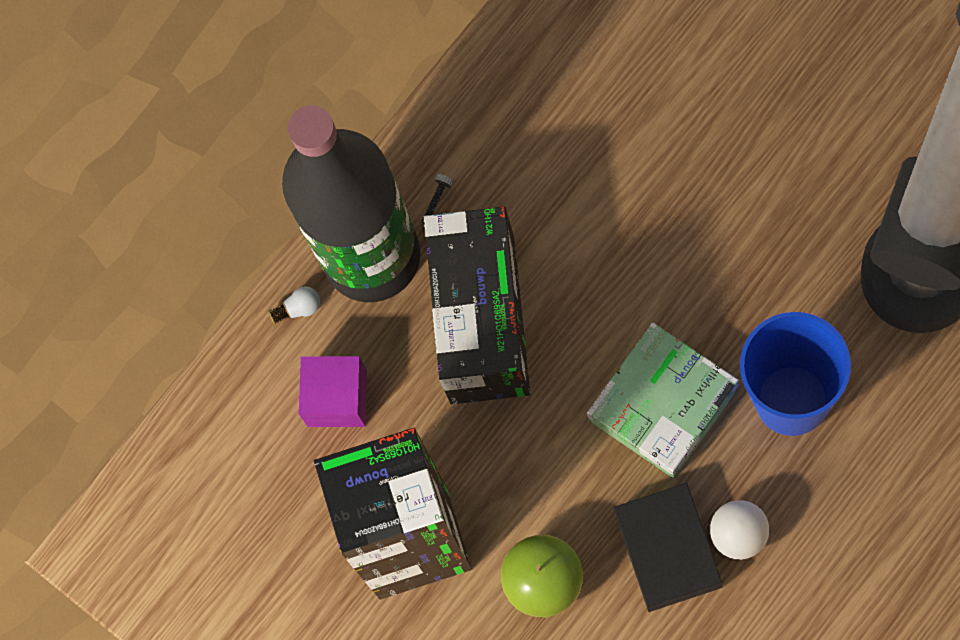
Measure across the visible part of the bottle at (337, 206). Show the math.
True span ≈ 7.3 cm
Opposite edges: (299, 226), (393, 179)
Apparent span = √((393 - 299)² + (226 - 179)²) = 105 px
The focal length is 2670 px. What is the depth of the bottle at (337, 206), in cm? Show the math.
Depth = focal length × true span / apparent span = 2670 × 7.3 / 105 = 185.6 cm
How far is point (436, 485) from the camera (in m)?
1.843
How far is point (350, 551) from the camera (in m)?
1.786
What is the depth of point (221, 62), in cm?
298.2
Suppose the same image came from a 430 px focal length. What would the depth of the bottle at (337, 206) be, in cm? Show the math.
Depth = focal length × true span / apparent span = 430 × 7.3 / 105 = 29.9 cm
